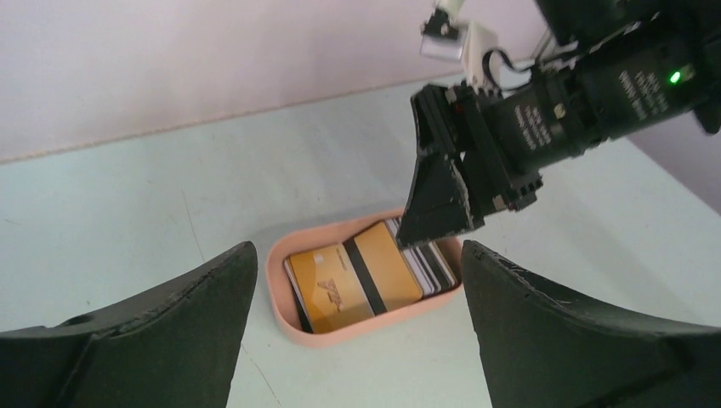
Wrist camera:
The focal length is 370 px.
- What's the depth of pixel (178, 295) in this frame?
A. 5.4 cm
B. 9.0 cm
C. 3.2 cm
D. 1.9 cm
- B.
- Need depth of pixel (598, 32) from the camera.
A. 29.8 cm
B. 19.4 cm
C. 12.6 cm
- B.
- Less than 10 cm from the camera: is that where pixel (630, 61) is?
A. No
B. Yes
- A.
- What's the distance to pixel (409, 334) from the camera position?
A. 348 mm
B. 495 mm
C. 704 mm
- A.
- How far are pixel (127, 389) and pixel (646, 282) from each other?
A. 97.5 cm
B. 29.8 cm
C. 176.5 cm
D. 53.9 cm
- D.
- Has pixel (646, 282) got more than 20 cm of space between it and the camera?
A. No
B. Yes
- B.
